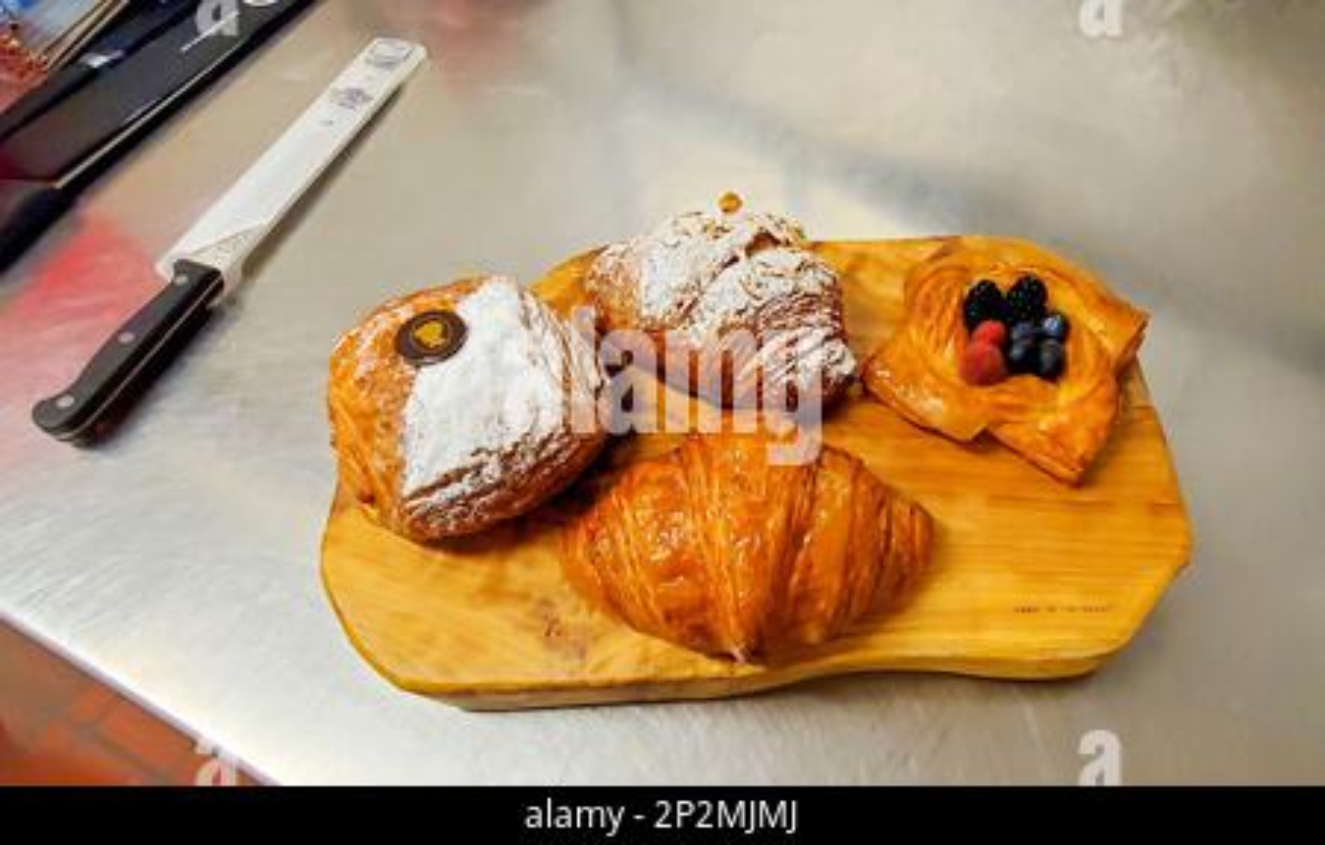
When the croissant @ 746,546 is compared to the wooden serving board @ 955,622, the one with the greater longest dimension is the wooden serving board.
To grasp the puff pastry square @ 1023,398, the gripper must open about 4.2 inches.
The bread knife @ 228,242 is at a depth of 34.0 inches.
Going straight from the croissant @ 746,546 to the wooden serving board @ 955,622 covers 4.3 inches.
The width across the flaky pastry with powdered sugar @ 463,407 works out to 4.7 inches.
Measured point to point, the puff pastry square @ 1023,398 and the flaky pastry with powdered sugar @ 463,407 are 10.1 inches apart.
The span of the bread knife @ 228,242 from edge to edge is 1.3 inches.
